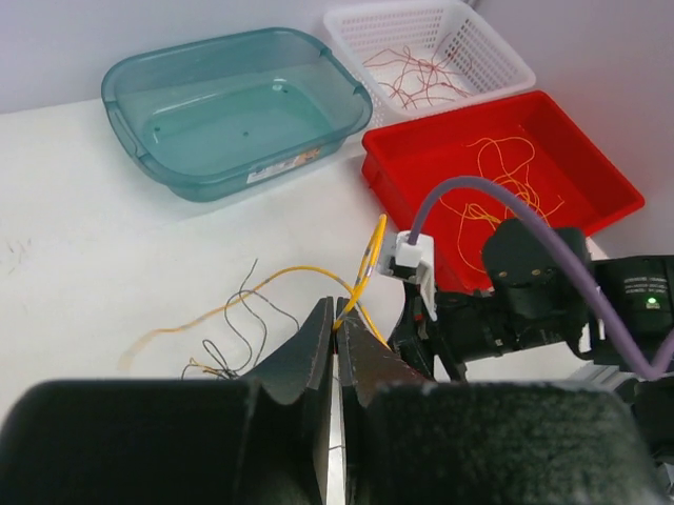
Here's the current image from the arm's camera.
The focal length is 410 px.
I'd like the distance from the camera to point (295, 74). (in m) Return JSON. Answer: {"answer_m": 0.739}
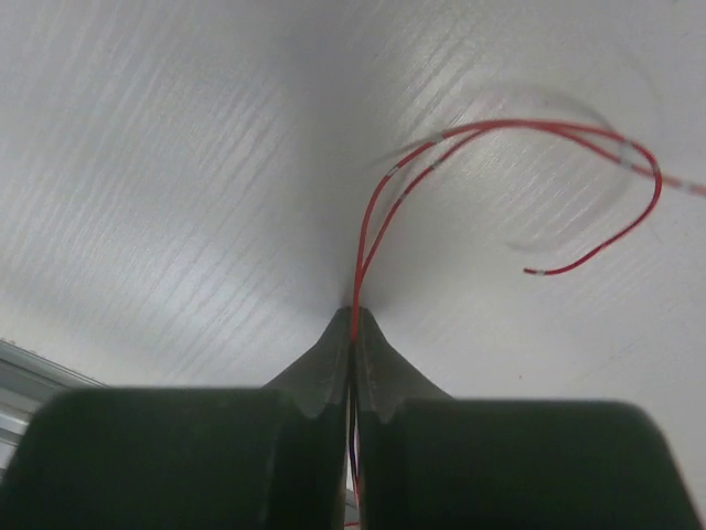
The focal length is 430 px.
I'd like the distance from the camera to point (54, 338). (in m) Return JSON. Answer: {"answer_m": 0.152}
